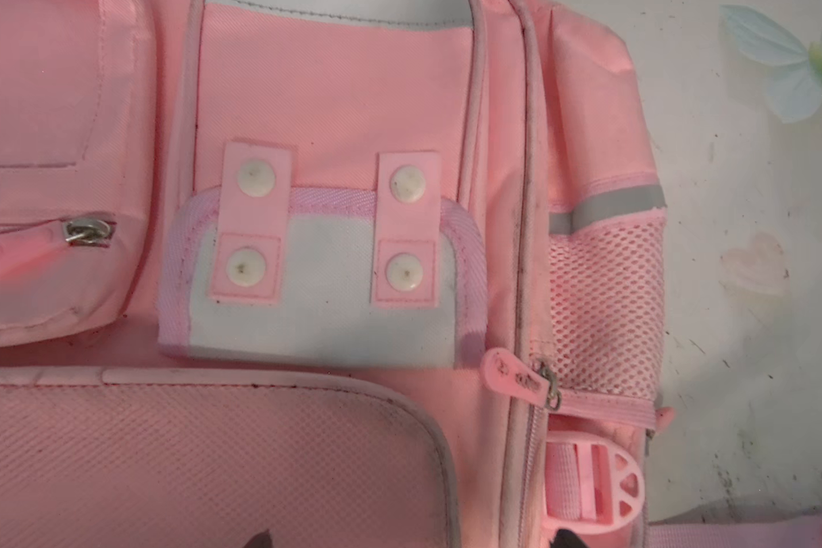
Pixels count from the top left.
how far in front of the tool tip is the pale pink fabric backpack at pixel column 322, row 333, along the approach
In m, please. roughly 0.048 m
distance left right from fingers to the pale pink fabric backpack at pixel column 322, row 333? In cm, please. left: 2.9 cm
